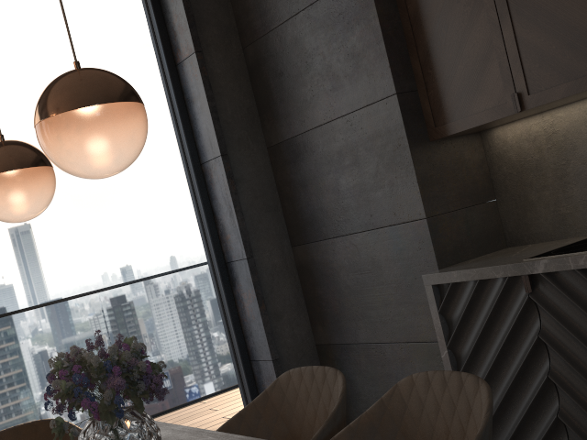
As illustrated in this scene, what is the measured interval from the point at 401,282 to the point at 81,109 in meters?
2.63

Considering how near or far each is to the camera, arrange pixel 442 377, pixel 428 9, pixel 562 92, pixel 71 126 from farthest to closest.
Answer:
pixel 428 9
pixel 562 92
pixel 442 377
pixel 71 126

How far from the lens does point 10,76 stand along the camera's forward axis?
433 centimetres

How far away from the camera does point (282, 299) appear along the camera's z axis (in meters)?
4.72

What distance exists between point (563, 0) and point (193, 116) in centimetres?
230

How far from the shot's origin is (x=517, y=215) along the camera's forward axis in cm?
398

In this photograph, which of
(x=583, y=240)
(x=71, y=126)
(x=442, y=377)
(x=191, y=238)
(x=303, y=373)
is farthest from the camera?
(x=191, y=238)

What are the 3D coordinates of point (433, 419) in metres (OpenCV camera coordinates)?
(0.38, 0.54, 2.18)

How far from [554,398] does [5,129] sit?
3.01 meters

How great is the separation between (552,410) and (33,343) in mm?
2582

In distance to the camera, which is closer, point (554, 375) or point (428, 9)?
point (554, 375)

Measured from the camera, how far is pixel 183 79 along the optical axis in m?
4.78

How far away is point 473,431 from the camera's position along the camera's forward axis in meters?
2.04

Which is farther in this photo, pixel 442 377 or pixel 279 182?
pixel 279 182

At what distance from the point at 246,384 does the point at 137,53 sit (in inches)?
80.1

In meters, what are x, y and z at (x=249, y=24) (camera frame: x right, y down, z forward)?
(-0.25, -1.12, 4.71)

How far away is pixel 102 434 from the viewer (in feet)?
6.46

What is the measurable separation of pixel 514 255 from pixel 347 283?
3.54ft

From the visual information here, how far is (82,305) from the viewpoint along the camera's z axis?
435 cm

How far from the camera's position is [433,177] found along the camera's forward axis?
387 cm

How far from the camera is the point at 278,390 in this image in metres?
2.84

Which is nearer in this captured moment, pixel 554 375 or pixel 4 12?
pixel 554 375

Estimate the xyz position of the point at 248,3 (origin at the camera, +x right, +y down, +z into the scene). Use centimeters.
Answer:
(-26, -123, 468)
